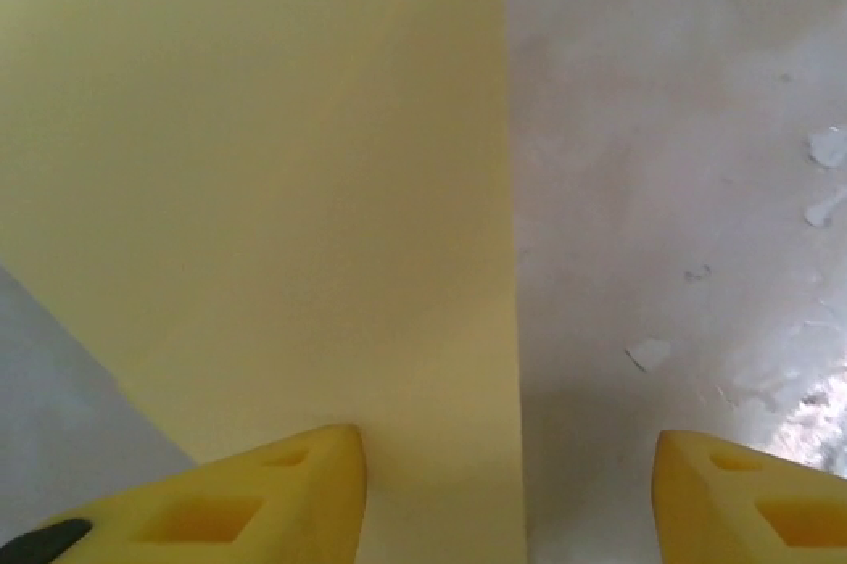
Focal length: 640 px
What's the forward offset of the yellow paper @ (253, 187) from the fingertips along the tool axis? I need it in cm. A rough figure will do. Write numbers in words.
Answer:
four centimetres
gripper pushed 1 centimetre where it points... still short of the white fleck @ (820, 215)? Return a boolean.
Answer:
true
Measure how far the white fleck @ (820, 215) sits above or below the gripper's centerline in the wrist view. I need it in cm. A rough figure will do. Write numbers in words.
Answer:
up three centimetres
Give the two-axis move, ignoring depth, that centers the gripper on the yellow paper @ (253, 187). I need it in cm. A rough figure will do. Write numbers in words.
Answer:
left five centimetres, then up three centimetres
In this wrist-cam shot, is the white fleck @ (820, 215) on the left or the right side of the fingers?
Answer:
right
